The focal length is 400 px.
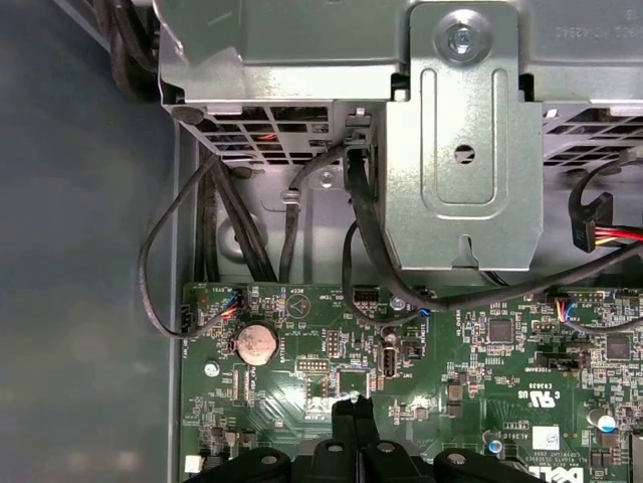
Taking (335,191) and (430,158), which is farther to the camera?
(335,191)

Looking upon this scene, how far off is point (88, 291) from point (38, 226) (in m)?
0.031

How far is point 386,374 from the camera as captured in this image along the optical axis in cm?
18.8

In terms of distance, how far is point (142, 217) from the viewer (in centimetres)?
16.9

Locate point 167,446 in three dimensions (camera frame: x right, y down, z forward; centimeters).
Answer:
(-7.6, 9.8, 19.5)

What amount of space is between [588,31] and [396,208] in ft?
0.266

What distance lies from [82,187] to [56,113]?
0.079 ft

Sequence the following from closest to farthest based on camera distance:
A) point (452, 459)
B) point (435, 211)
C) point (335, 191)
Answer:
point (452, 459)
point (435, 211)
point (335, 191)

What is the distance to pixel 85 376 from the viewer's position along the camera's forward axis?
133mm

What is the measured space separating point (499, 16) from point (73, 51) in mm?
135

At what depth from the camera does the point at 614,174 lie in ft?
0.695

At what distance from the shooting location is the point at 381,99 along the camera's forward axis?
125 mm

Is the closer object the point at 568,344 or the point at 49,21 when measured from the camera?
the point at 49,21

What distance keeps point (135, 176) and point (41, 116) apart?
5.0 cm

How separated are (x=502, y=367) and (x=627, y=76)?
136 mm

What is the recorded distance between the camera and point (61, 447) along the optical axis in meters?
0.121

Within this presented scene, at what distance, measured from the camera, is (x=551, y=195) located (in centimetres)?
21.5

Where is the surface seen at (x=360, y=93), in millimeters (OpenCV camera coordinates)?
(13, -49, 126)

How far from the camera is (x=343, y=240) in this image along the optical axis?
0.218m

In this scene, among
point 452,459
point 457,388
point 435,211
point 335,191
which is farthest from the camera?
point 335,191

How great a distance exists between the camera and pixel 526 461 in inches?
7.73

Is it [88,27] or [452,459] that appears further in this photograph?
[88,27]

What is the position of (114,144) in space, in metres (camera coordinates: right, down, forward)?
(-0.077, -0.039, 0.148)
